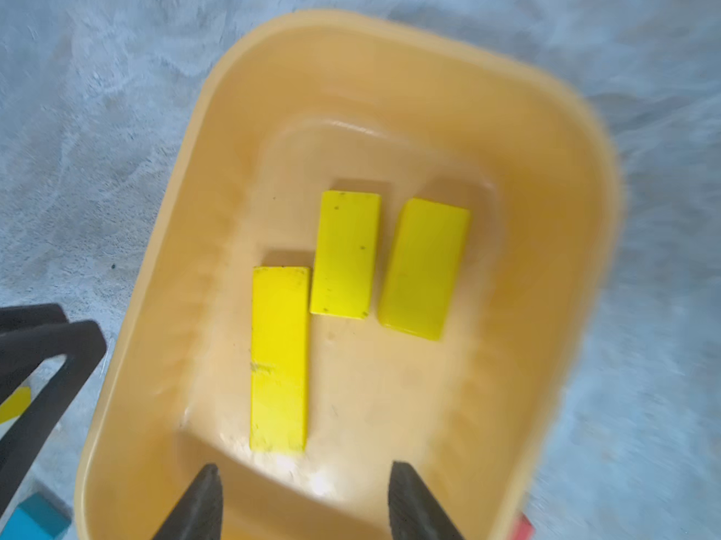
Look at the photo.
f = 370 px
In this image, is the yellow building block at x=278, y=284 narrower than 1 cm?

Nope

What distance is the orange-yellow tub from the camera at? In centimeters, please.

19 cm

